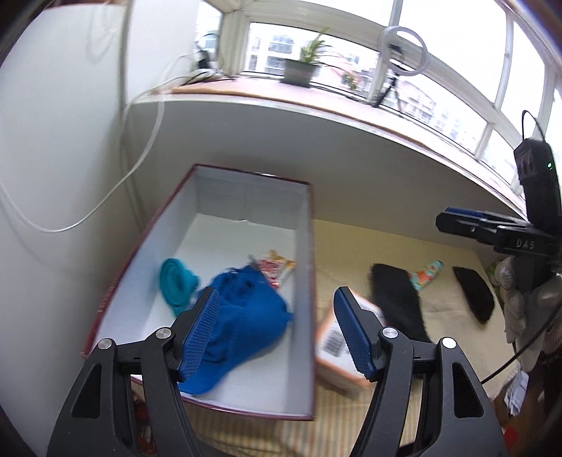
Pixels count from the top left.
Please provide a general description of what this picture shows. The picture shows black gripper fingers in front of an open white container holding a crumpled blue cloth, a teal item and a small packet, with other items on the surface beside it and large windows in the background.
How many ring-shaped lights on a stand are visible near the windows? There is one ring-shaped light near the windows.
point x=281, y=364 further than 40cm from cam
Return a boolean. False
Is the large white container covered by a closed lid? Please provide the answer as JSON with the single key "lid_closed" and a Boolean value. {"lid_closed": false}
